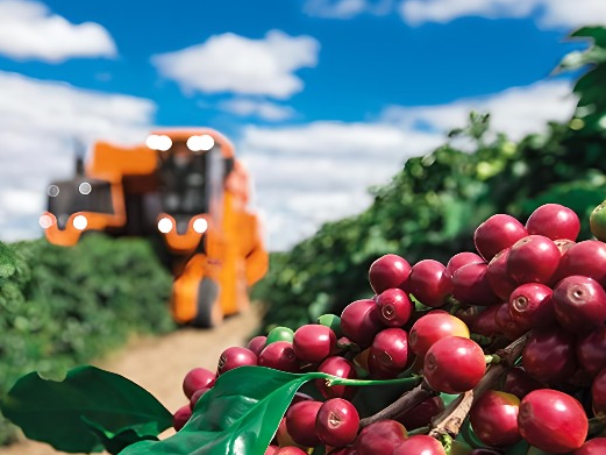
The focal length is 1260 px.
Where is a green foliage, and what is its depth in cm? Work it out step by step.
Location: (85, 411)
Endpoints: (1, 405), (171, 417)
Size in the image = sqrt((171 - 1)^2 + (417 - 405)^2) = 170 px
Real size: about 4.6 cm
Depth = focal length * real size / size in the image = 1260 * 4.6 / 170 = 34.1 cm
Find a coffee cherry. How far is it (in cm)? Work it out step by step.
Location: (553, 421)
Endpoints: (520, 405), (584, 438)
Size in the image = sqrt((584 - 520)^2 + (438 - 405)^2) = 72 px
Real size: about 1.4 cm
Depth = focal length * real size / size in the image = 1260 * 1.4 / 72 = 24.5 cm
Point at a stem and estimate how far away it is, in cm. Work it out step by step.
Location: (469, 397)
Endpoints: (434, 436), (528, 334)
Size in the image = sqrt((528 - 434)^2 + (436 - 334)^2) = 139 px
Real size: about 2.9 cm
Depth = focal length * real size / size in the image = 1260 * 2.9 / 139 = 26.3 cm
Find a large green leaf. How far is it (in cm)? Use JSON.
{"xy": [195, 453], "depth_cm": 27.5}
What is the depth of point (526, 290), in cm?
25.6
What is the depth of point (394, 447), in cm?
25.7
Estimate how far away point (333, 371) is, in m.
0.28
